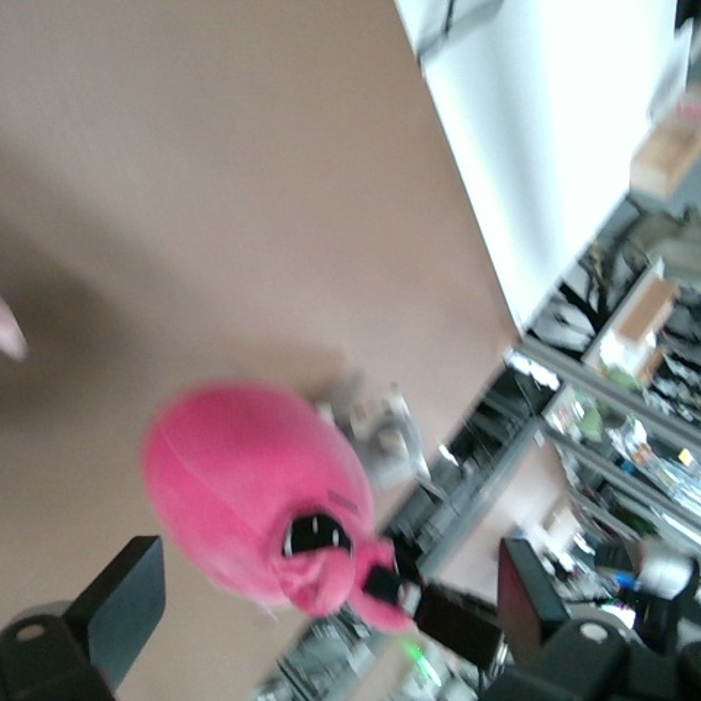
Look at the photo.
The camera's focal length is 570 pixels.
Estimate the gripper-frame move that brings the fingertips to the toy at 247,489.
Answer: left: 65 millimetres, down: 38 millimetres and forward: 189 millimetres
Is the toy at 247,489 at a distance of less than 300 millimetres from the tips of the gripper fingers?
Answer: yes
